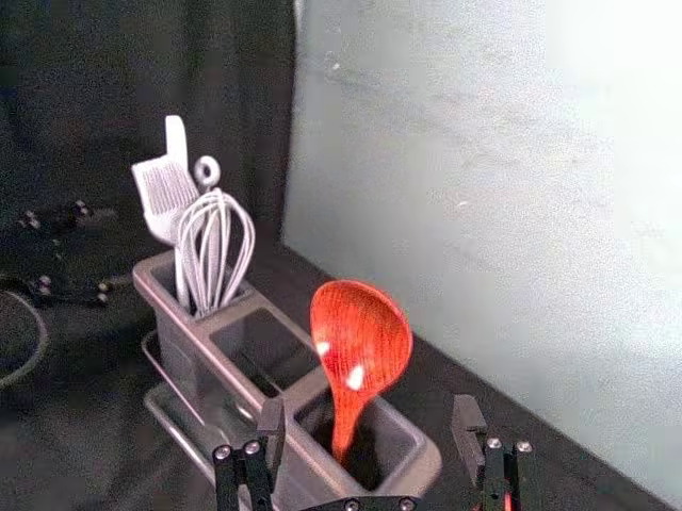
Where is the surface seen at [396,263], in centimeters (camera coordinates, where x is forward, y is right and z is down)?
(89.1, 12.0, 1.5)

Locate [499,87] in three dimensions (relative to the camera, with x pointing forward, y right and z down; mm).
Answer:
(626, 239, -254)

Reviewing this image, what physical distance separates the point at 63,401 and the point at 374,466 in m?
0.297

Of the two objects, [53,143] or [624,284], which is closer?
[624,284]

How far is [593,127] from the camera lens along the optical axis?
57.1 centimetres

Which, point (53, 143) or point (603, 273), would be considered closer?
point (603, 273)

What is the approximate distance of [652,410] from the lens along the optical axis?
0.667 m

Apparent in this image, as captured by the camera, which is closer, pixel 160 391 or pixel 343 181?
pixel 160 391

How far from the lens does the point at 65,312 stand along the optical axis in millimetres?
451

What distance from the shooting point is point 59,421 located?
361mm

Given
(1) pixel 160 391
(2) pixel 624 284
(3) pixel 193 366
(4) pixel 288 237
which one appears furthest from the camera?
(4) pixel 288 237

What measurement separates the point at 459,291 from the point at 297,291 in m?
0.396

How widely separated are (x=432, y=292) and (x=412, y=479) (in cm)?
66.7

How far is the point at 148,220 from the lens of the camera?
0.257 meters

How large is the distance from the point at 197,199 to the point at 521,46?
0.537 metres

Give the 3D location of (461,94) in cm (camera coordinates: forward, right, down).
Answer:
(66.5, 19.4, -25.9)

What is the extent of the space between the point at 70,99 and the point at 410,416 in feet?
2.389

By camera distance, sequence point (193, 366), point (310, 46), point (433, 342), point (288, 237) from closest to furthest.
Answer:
point (193, 366) → point (310, 46) → point (433, 342) → point (288, 237)

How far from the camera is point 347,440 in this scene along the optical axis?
0.243 metres

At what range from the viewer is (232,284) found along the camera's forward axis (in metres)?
0.282

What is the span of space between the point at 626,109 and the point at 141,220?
68.0cm

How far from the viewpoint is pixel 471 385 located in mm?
473

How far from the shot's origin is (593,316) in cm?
67.1
